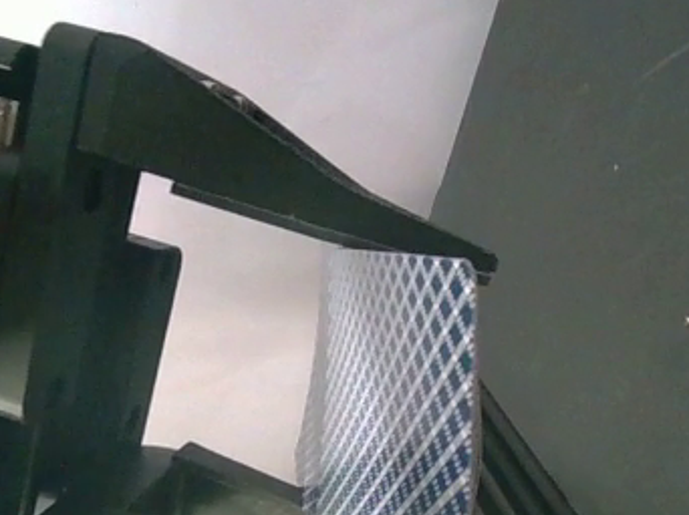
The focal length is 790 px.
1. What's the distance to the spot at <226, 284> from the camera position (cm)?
About 62.9 centimetres
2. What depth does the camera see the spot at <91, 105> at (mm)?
About 131 millimetres
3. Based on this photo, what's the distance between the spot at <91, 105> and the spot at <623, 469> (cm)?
About 28.7 centimetres
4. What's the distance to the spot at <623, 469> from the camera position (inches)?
About 13.2 inches
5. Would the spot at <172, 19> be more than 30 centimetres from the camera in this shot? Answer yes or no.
Yes
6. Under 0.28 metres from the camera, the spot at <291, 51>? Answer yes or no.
No
